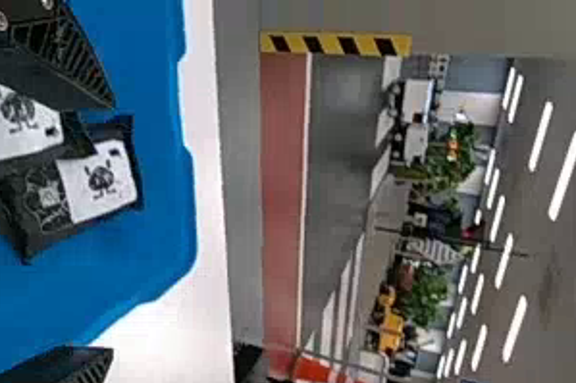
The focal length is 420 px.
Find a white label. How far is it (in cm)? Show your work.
Position in the image: (97, 176)
Edge pixels: (89, 156), (108, 213)
Size in pixels = √((108 - 89)² + (213 - 156)²) = 60 px
True size ≈ 5.0 cm
Distance from the camera = focal length × true size / size in pixels = 420 × 5.0 / 60 = 35.0 cm
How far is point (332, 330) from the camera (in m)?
5.89
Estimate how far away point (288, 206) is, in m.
3.39
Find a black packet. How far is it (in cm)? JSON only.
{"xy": [29, 201], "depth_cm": 29.7}
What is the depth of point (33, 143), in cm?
27.2
